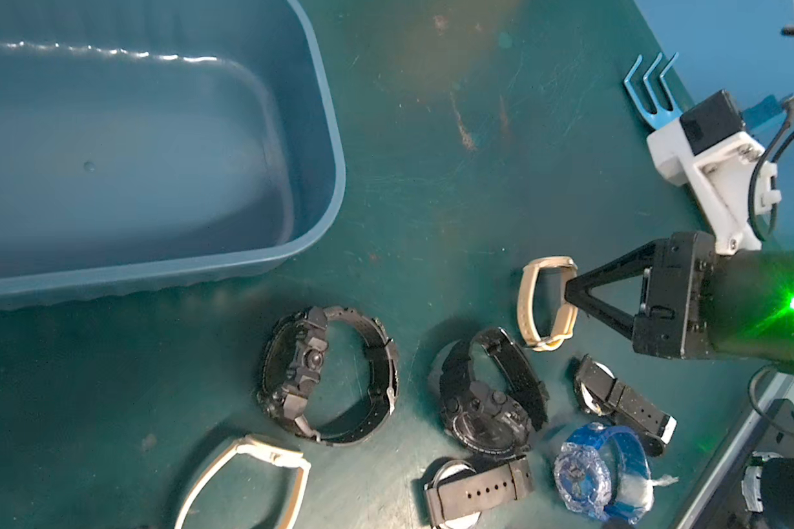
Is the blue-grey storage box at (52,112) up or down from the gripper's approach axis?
Move up.
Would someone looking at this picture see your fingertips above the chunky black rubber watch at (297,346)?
No.
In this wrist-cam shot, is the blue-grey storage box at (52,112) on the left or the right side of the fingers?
My answer: left.
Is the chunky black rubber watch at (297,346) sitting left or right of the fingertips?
Left for the chunky black rubber watch at (297,346).
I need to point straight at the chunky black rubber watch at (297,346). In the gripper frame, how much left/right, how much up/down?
It's 0.040 m left and 0.039 m down.
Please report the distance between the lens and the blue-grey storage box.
I'd say 0.232 m.
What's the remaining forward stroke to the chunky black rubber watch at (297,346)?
Still 0.114 m.
